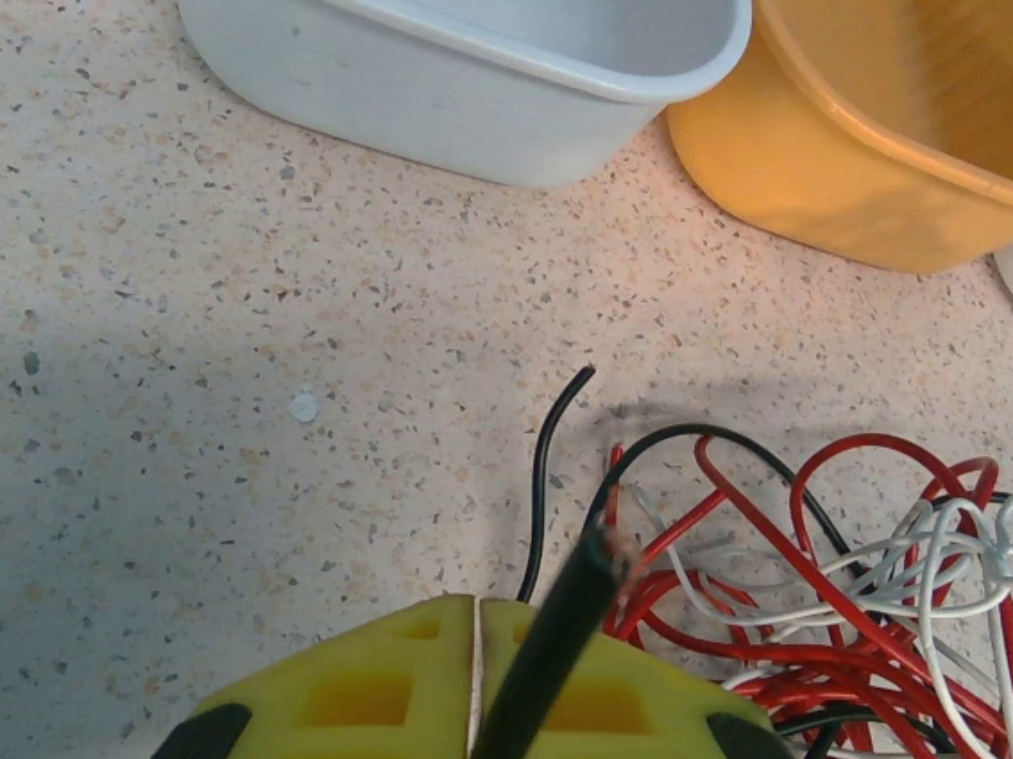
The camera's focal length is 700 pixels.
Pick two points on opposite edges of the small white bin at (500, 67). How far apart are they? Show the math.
Actual size: about 13.9 cm
Edges: (212, 68), (731, 68)
Size in pixels = 731 - 212 = 519 px
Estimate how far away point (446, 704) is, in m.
0.064
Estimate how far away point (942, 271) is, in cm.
26.7
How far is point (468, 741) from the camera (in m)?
0.061
